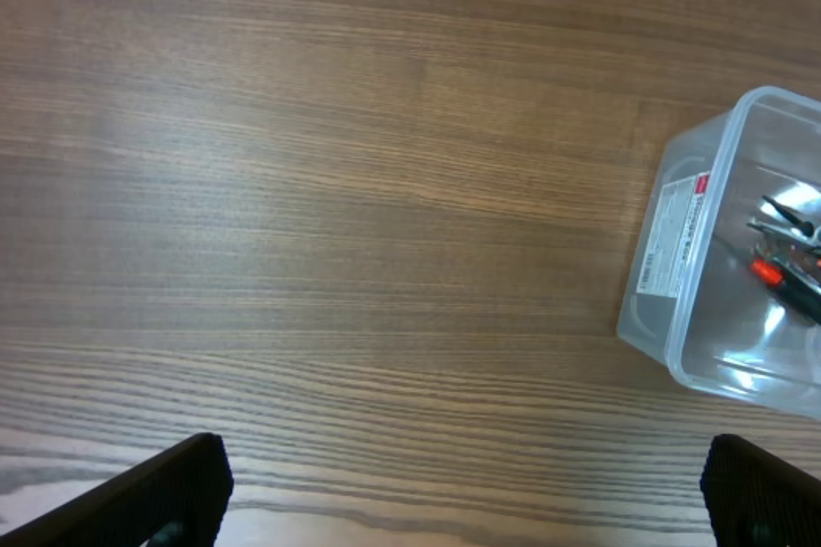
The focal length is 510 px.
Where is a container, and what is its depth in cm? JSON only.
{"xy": [790, 149], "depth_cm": 37.8}
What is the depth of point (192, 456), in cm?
8.4
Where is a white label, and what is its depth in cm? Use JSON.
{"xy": [683, 192], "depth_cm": 32.6}
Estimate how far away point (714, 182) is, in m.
0.291
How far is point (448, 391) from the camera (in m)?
0.376
